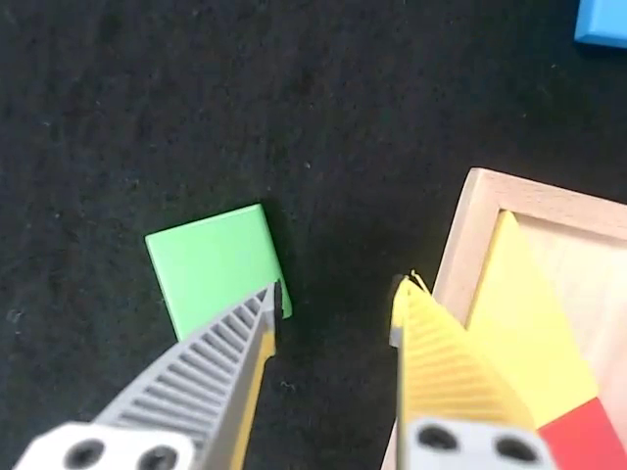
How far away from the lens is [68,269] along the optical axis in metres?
0.138

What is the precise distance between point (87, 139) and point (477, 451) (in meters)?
0.126

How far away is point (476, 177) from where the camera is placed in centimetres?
13.5

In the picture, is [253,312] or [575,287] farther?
[575,287]

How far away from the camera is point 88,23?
12.8 centimetres

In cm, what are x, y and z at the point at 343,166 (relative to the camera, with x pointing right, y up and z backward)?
(1.2, 1.9, -13.6)

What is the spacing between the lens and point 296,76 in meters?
0.132

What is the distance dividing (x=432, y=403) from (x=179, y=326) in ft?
0.251

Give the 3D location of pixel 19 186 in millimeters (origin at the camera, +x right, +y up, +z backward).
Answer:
(-85, 13, -134)

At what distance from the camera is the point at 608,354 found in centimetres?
14.6

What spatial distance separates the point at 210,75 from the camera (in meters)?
0.131

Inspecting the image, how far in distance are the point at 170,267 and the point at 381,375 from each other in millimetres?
76

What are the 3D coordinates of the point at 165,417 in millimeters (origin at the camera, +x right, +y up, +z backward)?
(-25, -34, -81)

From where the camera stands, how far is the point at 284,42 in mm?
130

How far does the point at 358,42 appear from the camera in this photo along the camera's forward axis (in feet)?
0.430

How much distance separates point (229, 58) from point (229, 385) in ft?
0.300

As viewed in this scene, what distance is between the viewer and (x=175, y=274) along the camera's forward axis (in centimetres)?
12.9

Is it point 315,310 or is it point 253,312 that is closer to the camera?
point 253,312

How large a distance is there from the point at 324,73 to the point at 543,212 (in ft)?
0.261

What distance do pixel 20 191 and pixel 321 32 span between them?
0.332 ft
